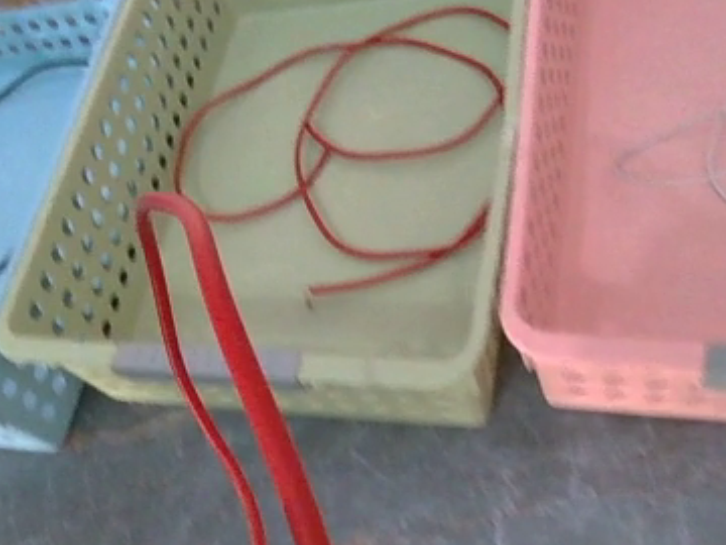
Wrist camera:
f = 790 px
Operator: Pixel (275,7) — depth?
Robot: It's roughly 506 millimeters from the lens.
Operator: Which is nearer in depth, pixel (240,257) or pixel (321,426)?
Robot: Pixel (321,426) is nearer the lens.
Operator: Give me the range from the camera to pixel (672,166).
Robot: 373 millimeters from the camera.
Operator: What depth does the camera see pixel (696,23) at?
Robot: 411 millimeters from the camera.
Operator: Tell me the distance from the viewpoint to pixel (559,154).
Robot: 364 millimeters from the camera.
